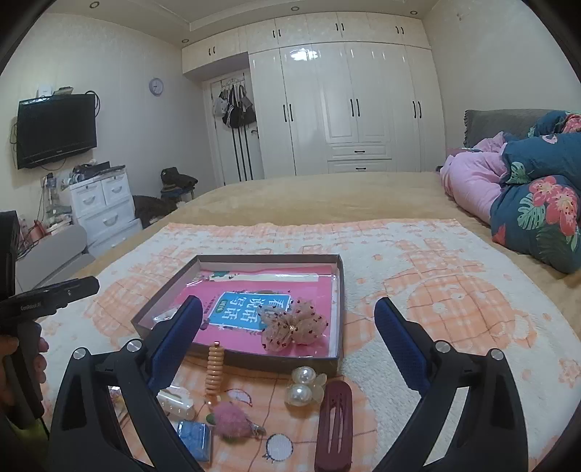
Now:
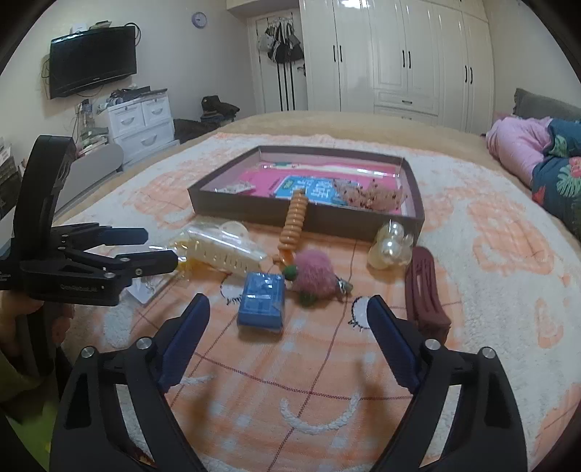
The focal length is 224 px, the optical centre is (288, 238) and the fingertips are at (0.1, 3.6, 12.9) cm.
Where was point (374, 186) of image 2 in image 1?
[297, 312]
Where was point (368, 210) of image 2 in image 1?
[283, 351]
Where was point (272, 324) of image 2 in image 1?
[200, 459]
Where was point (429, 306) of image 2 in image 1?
[331, 448]
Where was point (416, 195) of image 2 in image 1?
[343, 312]
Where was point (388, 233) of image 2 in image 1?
[298, 379]
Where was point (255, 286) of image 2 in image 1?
[184, 433]
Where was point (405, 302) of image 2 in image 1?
[316, 436]
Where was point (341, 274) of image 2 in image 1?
[259, 414]
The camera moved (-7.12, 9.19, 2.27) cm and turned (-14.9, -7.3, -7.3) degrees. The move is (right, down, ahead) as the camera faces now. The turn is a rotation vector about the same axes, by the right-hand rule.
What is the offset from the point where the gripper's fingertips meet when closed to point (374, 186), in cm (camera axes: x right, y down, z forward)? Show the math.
In image 1: (297, 312)
Lens distortion: too large to triangulate
Estimated depth ≈ 25.9 cm
Right of the camera ≈ 10.8 cm
Down from the camera ≈ -6.5 cm
From the fingertips = (right, down, depth) − fingertips = (10.8, -6.5, 25.9) − (0.1, 3.6, 12.9) = (10.7, -10.1, 13.0) cm
Would the fingertips close on that exact spot? no
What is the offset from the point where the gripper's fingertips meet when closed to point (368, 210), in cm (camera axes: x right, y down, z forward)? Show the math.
In image 1: (283, 351)
Lens distortion: too large to triangulate
Estimated depth ≈ 20.9 cm
Right of the camera ≈ 7.9 cm
Down from the camera ≈ -2.8 cm
From the fingertips = (right, down, depth) − fingertips = (7.9, -2.8, 20.9) − (0.1, 3.6, 12.9) = (7.8, -6.4, 8.0) cm
Would the fingertips close on that exact spot? no
